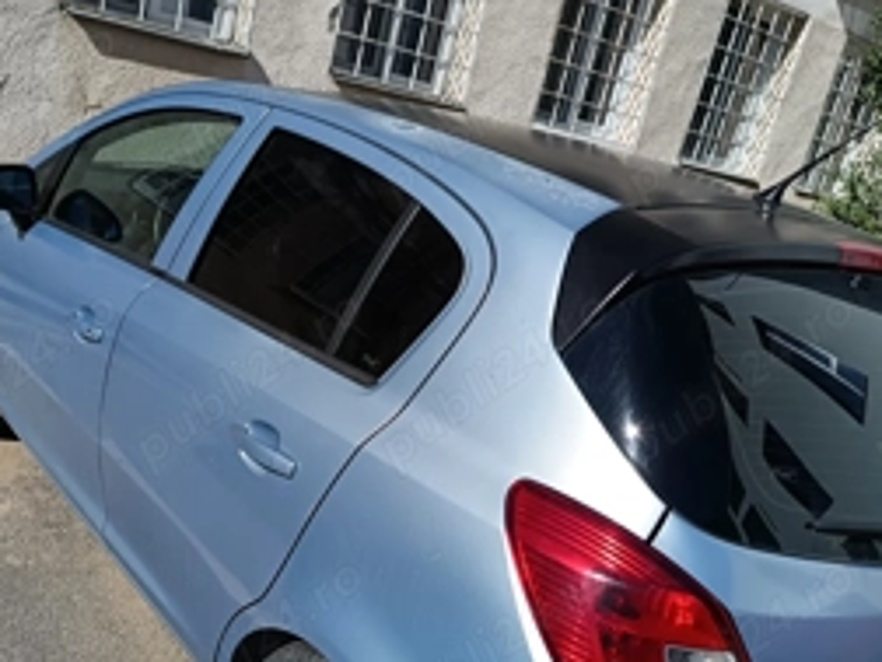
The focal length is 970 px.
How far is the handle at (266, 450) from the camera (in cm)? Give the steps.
Opposite edges: (250, 420), (285, 480)
Real size ≈ 11.9 cm
Size in pixels = √((285 - 250)² + (480 - 420)²) = 69 px
Depth = focal length × real size / size in pixels = 970 × 11.9 / 69 = 167.3 cm
